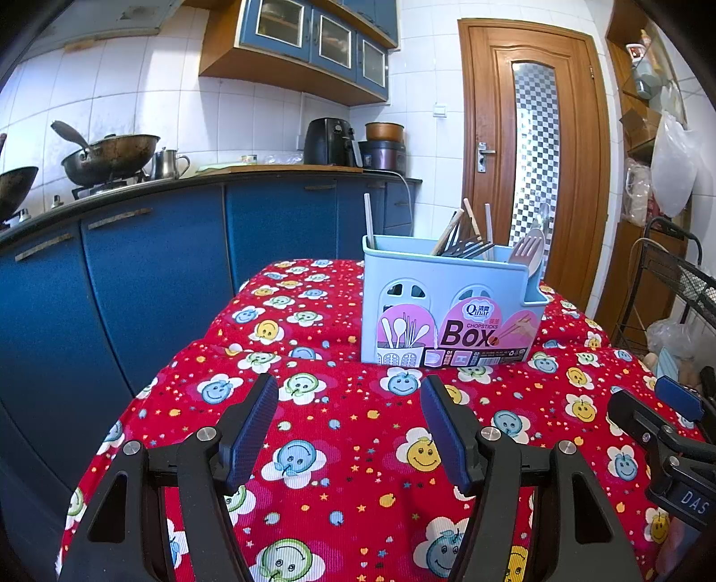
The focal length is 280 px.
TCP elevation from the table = 7.1 cm
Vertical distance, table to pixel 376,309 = 5.5 cm
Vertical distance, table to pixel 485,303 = 6.6 cm
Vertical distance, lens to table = 15.9 cm
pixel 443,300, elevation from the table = 6.7 cm
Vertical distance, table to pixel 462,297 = 7.0 cm
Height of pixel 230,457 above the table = 9.2 cm
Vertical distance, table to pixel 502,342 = 2.3 cm
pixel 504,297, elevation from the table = 7.2 cm
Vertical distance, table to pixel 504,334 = 3.3 cm
